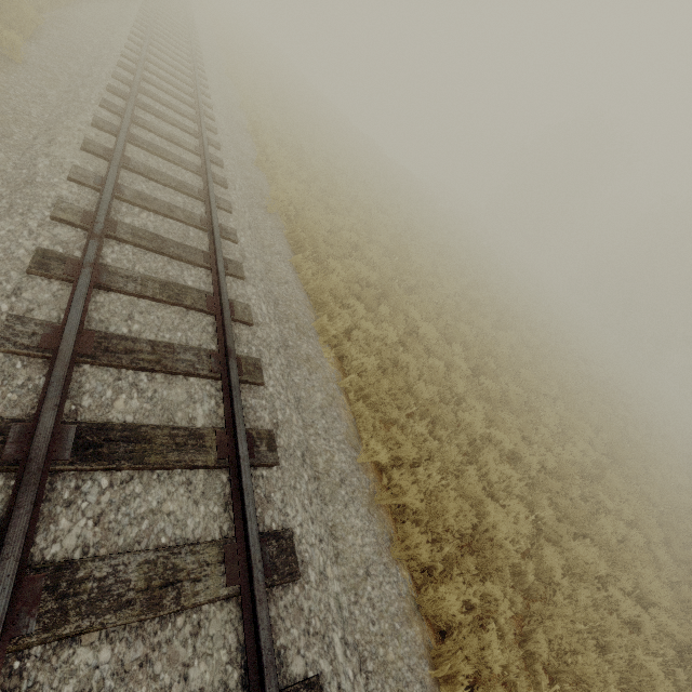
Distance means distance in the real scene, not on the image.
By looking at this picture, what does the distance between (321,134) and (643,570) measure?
893 inches

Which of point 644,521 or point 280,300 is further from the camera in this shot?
point 644,521

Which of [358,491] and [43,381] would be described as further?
[358,491]

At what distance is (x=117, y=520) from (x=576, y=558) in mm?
7997

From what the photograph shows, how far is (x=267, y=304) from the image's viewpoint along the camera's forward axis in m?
5.80

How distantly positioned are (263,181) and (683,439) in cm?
3109

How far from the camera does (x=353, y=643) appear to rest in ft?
10.3

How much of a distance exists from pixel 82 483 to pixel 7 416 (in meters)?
0.76

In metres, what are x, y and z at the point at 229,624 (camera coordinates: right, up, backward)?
(-0.89, -2.12, -2.63)

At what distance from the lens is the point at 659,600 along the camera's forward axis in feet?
23.0

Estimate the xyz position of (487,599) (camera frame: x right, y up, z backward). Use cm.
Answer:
(197, -355, -484)

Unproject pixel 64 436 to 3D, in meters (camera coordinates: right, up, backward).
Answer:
(-2.25, -0.72, -2.77)

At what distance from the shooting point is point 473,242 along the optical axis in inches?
1121

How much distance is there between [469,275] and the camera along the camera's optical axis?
19.7 metres

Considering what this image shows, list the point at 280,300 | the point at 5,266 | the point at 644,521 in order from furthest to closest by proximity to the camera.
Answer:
1. the point at 644,521
2. the point at 280,300
3. the point at 5,266

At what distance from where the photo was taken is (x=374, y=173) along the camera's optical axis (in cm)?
2398

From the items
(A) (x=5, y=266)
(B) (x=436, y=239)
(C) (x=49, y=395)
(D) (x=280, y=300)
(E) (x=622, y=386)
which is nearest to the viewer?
(C) (x=49, y=395)

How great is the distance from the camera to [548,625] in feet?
16.2

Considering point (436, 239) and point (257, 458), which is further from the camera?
point (436, 239)

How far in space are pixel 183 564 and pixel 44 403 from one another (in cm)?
165

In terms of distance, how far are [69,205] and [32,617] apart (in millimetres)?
4565

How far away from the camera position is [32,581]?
216 centimetres
